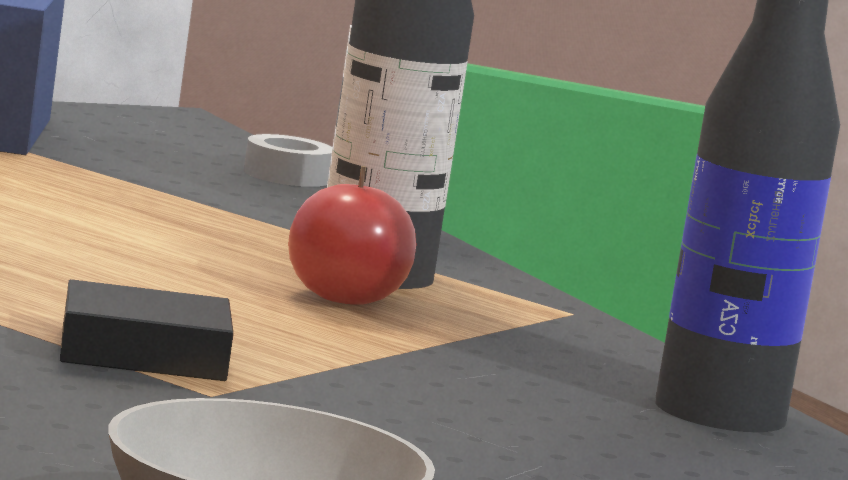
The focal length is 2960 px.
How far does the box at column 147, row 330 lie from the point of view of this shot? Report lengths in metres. 1.25 m
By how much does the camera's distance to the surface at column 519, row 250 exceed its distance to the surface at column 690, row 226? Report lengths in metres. 1.48 m
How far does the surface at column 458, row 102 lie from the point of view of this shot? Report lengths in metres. 1.48 m
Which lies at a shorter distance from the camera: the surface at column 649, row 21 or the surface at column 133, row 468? the surface at column 133, row 468
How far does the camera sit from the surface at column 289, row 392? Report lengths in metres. 1.26 m
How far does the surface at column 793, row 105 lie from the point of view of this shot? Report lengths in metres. 1.28 m
